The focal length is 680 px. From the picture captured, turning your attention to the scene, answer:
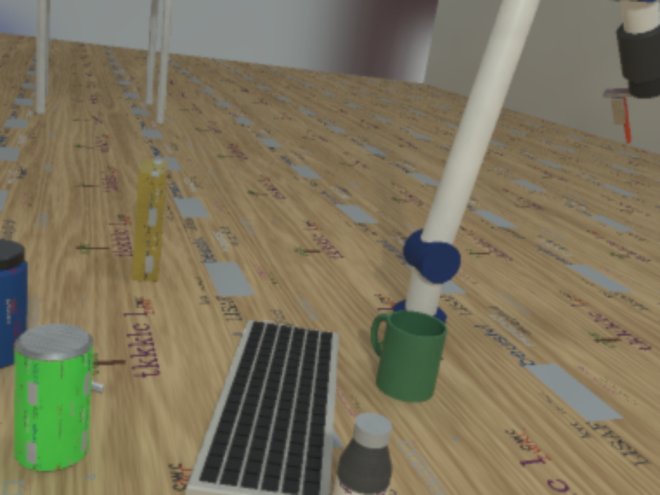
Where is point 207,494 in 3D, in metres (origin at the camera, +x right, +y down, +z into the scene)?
(-0.111, 0.223, 0.618)

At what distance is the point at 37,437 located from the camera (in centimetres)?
61.0

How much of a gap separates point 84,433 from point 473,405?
46.0 centimetres

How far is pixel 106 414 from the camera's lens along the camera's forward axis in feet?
2.371

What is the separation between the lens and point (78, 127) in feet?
6.793

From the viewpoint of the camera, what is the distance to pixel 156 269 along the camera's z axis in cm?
105.6

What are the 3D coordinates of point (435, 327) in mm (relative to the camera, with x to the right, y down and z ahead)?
(135, 102, 864)

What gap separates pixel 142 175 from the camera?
1002 mm

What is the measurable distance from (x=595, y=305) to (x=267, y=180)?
0.886 meters

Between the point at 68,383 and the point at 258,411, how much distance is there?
0.715 ft

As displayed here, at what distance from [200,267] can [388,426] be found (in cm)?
66.3

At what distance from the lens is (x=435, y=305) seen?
1.004 meters

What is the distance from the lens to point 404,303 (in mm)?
1034

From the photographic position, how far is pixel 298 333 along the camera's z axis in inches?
36.63

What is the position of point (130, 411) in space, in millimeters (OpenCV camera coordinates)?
(-214, 176, 735)

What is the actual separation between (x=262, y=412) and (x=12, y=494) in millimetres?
250

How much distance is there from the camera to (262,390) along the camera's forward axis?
0.785 metres
